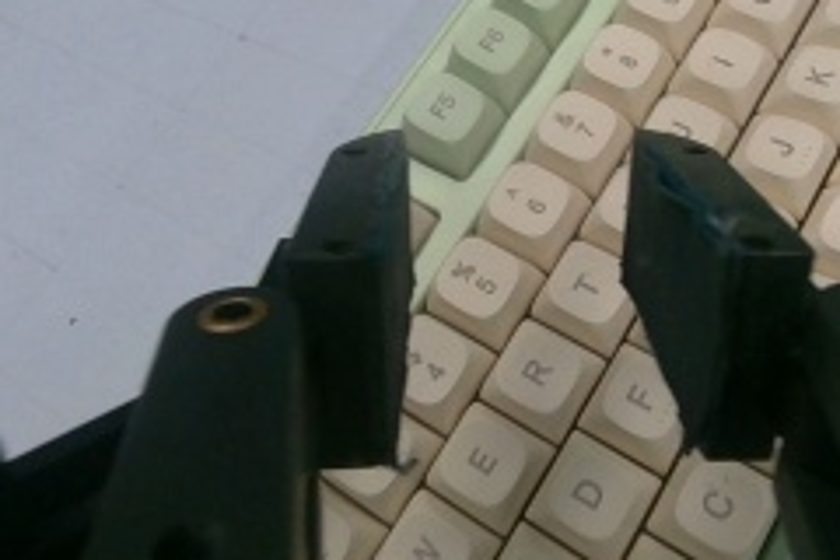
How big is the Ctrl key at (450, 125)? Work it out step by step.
Actual size ~ 2.1 cm
Endpoints: (404, 95), (486, 149)
Size in pixels = sqrt((486 - 404)**2 + (149 - 95)**2) = 98 px
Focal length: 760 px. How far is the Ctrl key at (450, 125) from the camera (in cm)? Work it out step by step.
Distance = focal length * actual size / size in pixels = 760 * 2.1 / 98 = 16.3 cm
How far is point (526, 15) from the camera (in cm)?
16.9
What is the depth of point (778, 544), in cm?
12.2
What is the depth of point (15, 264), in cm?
22.3
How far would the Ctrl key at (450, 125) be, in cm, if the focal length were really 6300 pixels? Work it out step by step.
Distance = focal length * actual size / size in pixels = 6300 * 2.1 / 98 = 135.0 cm
